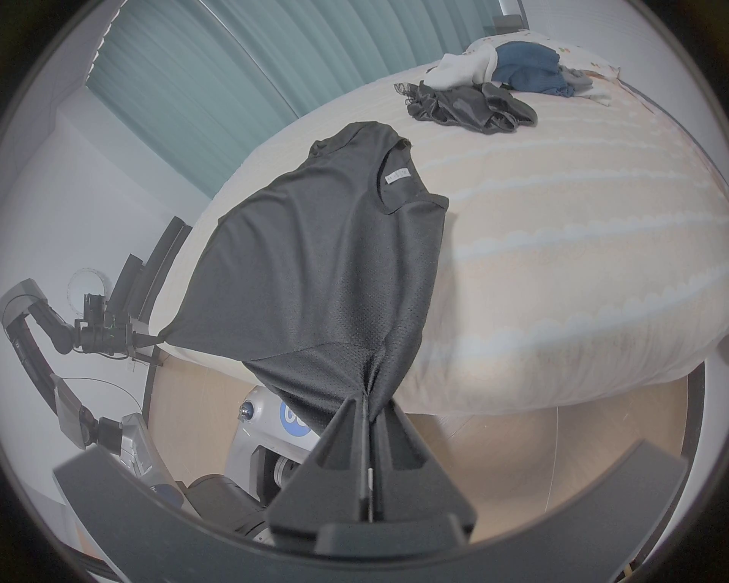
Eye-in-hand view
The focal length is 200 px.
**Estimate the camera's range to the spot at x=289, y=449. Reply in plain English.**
That's 11.8 inches.

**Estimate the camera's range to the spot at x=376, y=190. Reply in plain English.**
That's 9.0 inches.

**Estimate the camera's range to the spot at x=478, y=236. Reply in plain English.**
That's 6.0 inches.

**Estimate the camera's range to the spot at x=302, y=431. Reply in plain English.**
That's 12.4 inches.

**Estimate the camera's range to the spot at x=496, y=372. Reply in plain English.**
That's 4.4 inches.

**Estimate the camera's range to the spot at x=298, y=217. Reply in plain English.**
That's 10.8 inches.

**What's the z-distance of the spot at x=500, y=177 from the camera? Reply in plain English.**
Roughly 6.7 inches.

